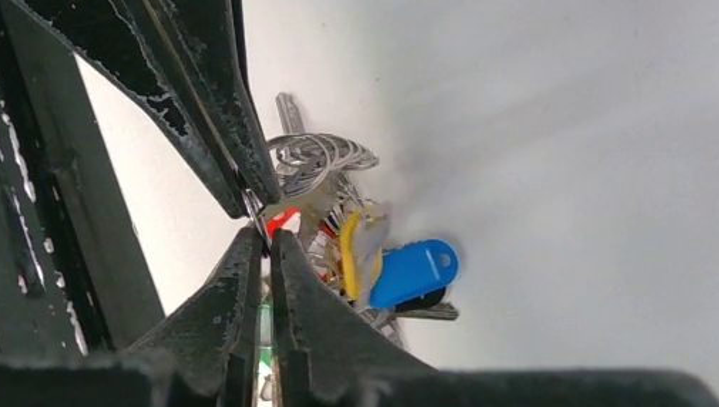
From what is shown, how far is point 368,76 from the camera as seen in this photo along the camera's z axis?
29.5 centimetres

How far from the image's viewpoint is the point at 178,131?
0.116 metres

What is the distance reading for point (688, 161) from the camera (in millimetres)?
302

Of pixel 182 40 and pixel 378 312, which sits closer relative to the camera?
pixel 182 40

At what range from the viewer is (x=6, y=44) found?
28.7 centimetres

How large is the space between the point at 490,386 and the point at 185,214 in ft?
0.869

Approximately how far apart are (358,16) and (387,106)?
47 millimetres

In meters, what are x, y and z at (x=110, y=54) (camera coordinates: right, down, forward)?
(-0.043, -0.026, 0.099)

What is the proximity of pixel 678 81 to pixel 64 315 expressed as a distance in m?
0.308

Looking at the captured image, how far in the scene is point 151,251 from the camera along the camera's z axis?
0.281 meters

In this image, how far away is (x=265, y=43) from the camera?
292 millimetres

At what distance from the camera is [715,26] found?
308 mm

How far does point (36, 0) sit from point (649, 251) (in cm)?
28.1

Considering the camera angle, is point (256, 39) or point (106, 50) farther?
point (256, 39)

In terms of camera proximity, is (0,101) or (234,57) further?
(0,101)

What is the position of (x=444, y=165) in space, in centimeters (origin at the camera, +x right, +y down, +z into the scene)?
(3.9, -1.8, 29.4)

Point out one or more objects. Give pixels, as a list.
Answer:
- keyring [312, 157]

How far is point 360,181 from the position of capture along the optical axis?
0.291m
